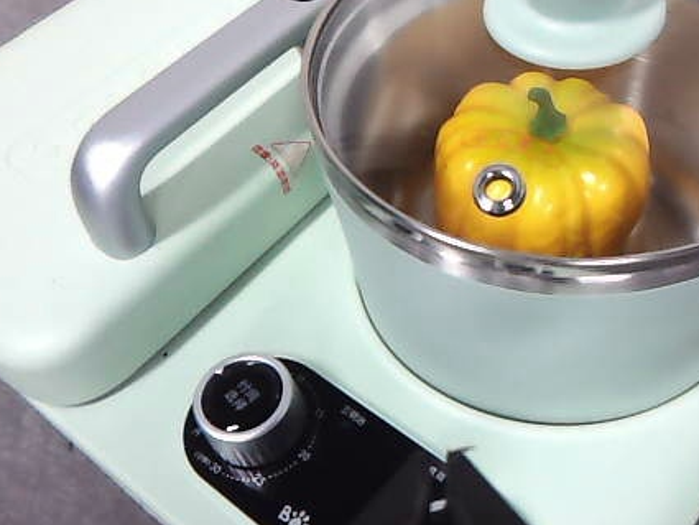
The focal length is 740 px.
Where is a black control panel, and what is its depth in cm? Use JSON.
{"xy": [308, 476], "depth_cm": 24.8}
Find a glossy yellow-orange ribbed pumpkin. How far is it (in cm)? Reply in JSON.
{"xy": [545, 162], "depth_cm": 25.2}
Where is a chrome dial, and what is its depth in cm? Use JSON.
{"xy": [249, 407], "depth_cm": 24.1}
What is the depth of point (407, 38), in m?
0.257
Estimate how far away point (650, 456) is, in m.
0.244
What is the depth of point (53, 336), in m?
0.250
